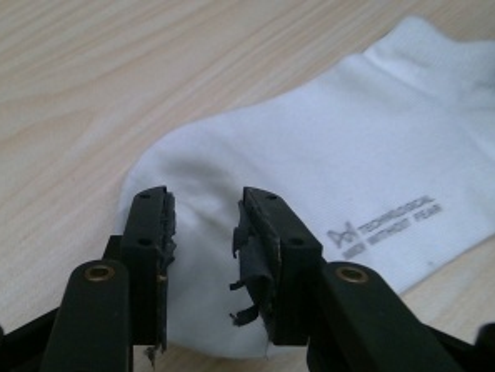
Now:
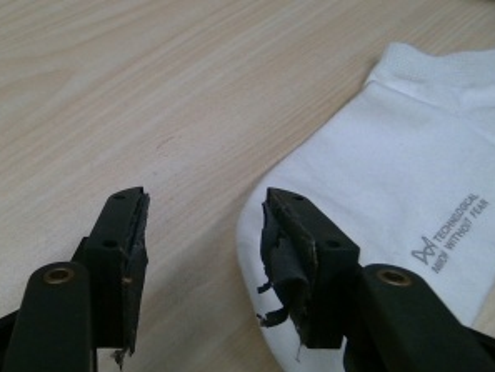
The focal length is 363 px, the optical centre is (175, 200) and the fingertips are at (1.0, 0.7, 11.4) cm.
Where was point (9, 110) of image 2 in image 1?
[23, 164]
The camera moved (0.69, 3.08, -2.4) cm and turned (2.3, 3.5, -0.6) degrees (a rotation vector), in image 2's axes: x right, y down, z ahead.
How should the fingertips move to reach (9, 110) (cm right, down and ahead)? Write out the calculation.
Match in image 1: (23, 164)
Lens distortion: small
Corrected for the turn = (23, 164) rotated by (-2.3, -3.5, 0.6) degrees = (-3, 176)
Shift in y = 176 - 110 = 66 px
Pixels from centre = 176 - 200 = -24 px
Depth = (focal length * move down - pixels from centre * move ahead) / shift = (363 * 3.08 - (-24) * (-2.4)) / 66 = (1118.04 - 57.6) / 66 = 1060.44 / 66 = 16.1 cm
Right of the camera = (x - centre x) * depth / focal length = (9 - 175) * 16.1 / 363 = -7.4 cm
Down from the camera = (y - centre y) * depth / focal length = (110 - 200) * 16.1 / 363 = -4.0 cm
From the fingertips = (right, down, depth) - fingertips = (-7.4, -4.0, 16.1) - (1.0, 0.7, 11.4) = (-8.4, -4.7, 4.7) cm
Is that point where the fingertips would close? no
